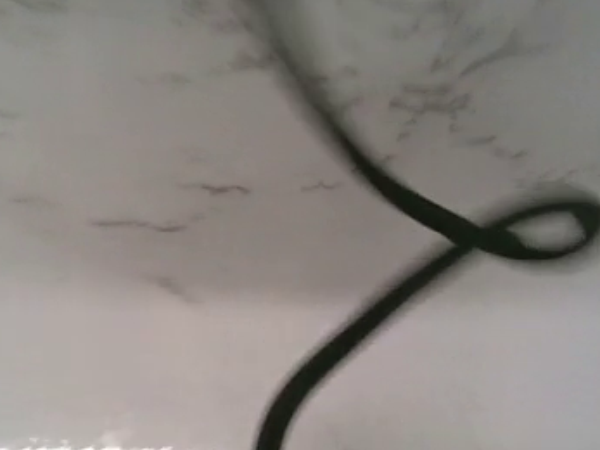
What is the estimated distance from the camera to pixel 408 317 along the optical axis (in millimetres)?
136

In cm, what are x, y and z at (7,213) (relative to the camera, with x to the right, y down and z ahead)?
(-5.4, -0.2, 12.3)

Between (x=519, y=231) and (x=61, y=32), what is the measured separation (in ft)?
0.301

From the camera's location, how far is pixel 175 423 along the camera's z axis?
0.439 feet

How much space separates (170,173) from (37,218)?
26 millimetres

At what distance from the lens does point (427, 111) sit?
0.129 meters

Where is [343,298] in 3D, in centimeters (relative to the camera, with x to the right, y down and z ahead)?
(0.8, 1.4, 13.3)

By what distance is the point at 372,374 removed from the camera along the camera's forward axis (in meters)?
0.137

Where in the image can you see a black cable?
[471, 236]

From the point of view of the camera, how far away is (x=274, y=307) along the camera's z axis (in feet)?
0.433

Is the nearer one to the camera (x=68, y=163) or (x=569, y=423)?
(x=68, y=163)

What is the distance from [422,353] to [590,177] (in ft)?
0.150

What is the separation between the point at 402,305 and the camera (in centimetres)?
13.5

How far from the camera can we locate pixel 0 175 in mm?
121

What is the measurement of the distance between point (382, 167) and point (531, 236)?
0.106 ft

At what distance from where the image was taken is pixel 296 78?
0.125 m

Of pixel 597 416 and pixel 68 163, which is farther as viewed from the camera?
pixel 597 416
